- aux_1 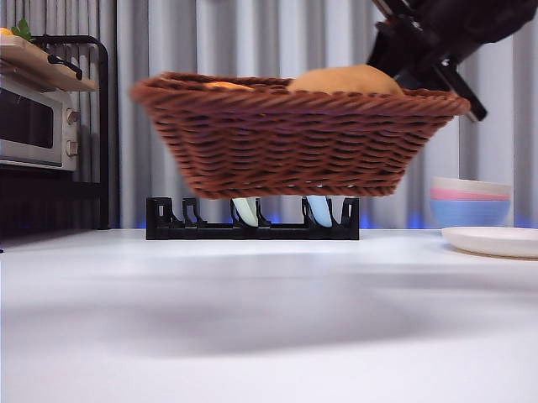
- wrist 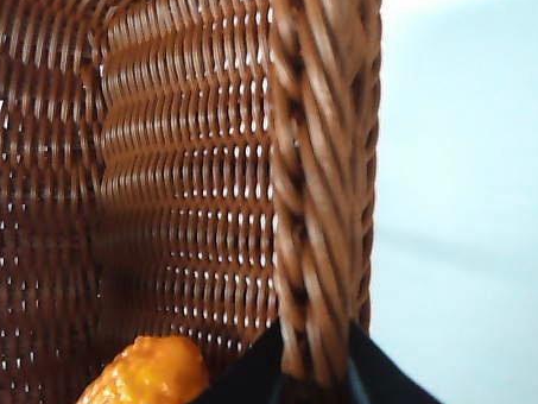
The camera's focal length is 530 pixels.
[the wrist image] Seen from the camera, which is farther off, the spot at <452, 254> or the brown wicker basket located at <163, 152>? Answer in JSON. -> {"result": "spot at <452, 254>"}
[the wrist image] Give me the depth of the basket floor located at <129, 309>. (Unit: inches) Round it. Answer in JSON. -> {"result_in": 9}
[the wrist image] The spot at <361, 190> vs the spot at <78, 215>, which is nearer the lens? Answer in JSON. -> {"result": "spot at <361, 190>"}
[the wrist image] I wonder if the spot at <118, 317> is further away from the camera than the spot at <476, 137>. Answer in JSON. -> {"result": false}
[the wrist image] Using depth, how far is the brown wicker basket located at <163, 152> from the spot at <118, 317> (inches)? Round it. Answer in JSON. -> {"result_in": 3}
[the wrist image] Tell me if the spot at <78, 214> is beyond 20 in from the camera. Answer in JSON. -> {"result": false}
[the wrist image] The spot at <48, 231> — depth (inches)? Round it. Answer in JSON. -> {"result_in": 10}
